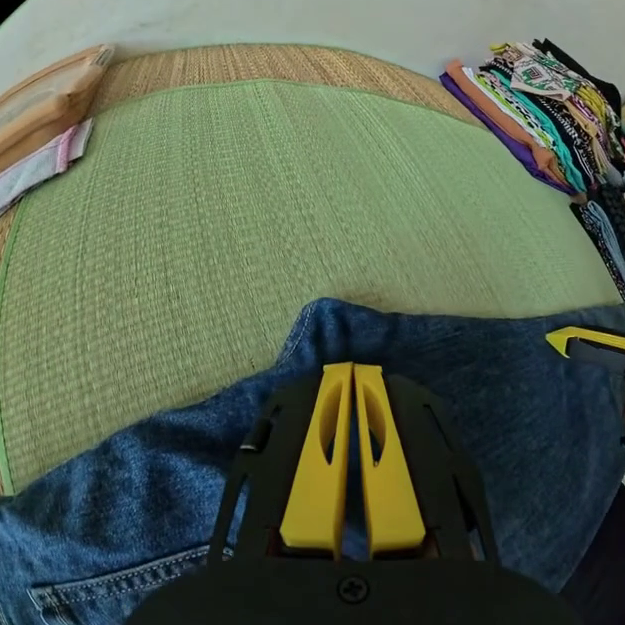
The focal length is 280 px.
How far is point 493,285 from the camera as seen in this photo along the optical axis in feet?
1.324

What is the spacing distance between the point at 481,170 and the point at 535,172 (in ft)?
1.240

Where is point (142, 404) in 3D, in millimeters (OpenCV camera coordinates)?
(-160, 75, 228)

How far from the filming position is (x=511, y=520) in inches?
8.25

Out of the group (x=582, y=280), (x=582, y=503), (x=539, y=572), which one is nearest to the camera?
(x=539, y=572)

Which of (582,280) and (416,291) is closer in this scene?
(416,291)

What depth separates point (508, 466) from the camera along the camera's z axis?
24.6cm

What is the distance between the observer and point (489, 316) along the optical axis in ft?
1.217

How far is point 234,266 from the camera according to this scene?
314 millimetres

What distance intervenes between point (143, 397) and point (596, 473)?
25.26 inches

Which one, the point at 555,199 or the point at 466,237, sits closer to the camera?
the point at 466,237

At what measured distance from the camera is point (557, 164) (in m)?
0.688

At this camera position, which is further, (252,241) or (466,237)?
(466,237)

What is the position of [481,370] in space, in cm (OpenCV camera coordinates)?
(21.1, 6.5, 30.5)

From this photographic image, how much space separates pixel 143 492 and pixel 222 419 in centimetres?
8.2

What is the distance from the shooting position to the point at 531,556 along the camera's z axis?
179mm

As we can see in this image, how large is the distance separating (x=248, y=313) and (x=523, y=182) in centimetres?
89.3

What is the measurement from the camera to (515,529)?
0.665ft

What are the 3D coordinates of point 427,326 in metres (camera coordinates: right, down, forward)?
(0.130, 0.013, 0.303)

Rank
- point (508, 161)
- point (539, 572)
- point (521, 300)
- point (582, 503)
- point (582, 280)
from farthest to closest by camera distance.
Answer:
point (508, 161)
point (582, 280)
point (521, 300)
point (582, 503)
point (539, 572)

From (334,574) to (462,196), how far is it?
24.39 inches

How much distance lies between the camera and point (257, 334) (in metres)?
0.284

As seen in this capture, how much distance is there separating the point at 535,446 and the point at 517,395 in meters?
0.077
